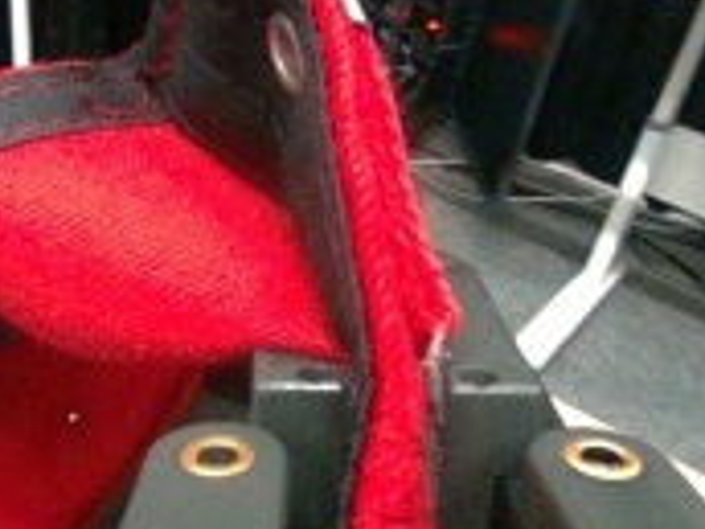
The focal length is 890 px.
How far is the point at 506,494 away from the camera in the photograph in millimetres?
78

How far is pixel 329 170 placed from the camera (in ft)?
0.288

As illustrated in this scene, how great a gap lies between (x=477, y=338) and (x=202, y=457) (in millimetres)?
31

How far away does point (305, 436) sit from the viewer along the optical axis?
8.0 centimetres

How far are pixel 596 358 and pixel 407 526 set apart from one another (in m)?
1.712

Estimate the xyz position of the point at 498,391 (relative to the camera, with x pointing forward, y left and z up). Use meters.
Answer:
(0.080, -0.013, -0.011)

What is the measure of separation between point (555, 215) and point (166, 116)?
83.72 inches

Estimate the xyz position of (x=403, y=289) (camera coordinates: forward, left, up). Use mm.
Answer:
(86, -5, -2)

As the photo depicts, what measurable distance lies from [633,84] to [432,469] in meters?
2.204

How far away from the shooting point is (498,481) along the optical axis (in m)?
0.080

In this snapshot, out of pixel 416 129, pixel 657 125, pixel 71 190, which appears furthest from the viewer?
pixel 416 129

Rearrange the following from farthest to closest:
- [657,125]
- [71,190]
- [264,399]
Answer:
[657,125]
[71,190]
[264,399]

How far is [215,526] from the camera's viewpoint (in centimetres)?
6.3

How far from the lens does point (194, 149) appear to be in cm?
11.2

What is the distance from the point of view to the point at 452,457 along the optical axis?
8.0 cm

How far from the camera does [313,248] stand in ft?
0.305

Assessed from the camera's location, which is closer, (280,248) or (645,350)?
(280,248)

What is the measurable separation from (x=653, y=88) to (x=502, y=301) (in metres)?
0.683

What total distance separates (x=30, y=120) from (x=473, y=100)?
2068 mm

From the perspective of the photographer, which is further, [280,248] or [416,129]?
[416,129]

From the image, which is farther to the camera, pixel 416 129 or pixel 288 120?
pixel 416 129

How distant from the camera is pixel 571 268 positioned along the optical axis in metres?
1.991

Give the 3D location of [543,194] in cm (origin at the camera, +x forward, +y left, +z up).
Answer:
(223.9, -45.9, 17.0)
